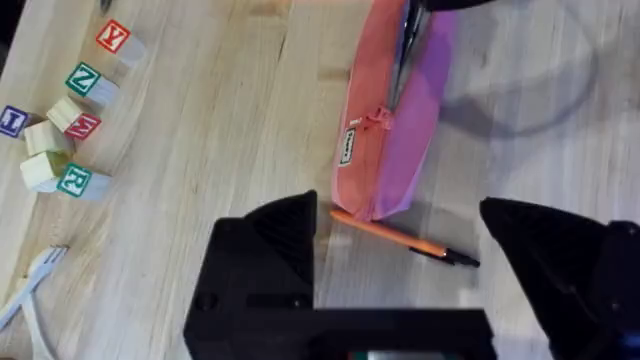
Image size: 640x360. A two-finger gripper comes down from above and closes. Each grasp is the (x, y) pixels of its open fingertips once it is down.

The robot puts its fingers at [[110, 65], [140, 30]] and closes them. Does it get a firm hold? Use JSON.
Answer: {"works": true}

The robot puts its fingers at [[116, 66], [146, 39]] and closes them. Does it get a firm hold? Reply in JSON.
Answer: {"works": true}

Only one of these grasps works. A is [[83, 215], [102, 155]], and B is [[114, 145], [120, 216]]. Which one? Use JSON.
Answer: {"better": "A", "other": "slips"}

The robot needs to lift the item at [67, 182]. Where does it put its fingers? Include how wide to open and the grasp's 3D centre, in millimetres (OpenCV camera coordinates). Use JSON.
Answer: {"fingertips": [[78, 203], [102, 165]], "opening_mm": 46, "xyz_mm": [-237, 0, 381]}

